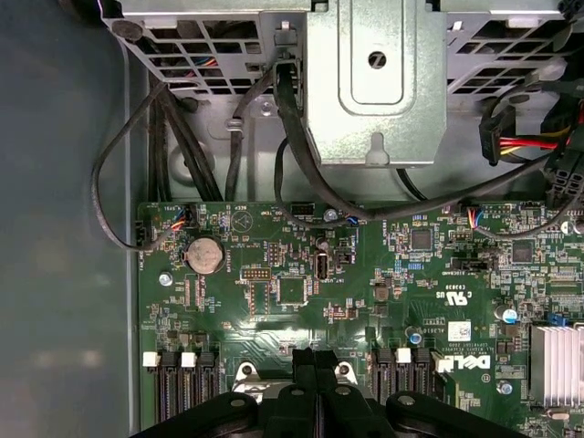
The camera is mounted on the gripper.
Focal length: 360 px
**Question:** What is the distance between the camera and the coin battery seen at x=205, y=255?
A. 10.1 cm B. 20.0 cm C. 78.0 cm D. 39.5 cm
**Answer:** B. 20.0 cm

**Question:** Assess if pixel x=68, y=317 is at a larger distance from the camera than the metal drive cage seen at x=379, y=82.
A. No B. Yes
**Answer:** B. Yes

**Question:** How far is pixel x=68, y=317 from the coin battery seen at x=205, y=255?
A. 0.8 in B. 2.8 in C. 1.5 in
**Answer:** B. 2.8 in

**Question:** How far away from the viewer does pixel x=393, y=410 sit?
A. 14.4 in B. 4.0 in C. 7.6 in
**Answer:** B. 4.0 in

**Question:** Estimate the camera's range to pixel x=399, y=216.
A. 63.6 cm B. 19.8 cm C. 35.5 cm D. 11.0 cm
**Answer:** B. 19.8 cm

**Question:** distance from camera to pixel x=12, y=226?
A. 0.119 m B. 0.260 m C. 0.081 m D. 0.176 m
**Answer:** A. 0.119 m

